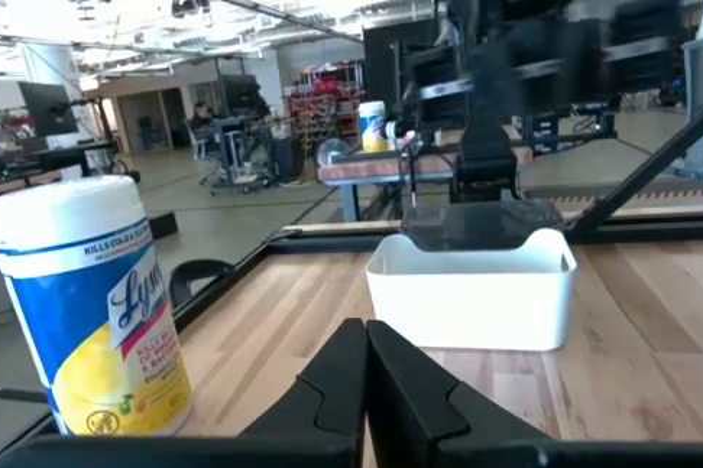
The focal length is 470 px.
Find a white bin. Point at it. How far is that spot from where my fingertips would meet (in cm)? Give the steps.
Where the fingertips would meet: pixel (372, 346), depth ≈ 11.0 cm
White bin: pixel (459, 298), depth ≈ 42.9 cm
Forward = object depth - fingertip depth = 42.9 - 11.0 = 31.9 cm
Right of the fingertips ≈ 10.9 cm
Down from the fingertips ≈ 1.2 cm
Straight-line distance = √(forward² + right² + down²) = √(31.9² + 10.9² + 1.2²) = 33.7 cm
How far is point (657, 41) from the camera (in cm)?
32.4
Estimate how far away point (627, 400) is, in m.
0.358
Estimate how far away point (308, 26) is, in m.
4.584
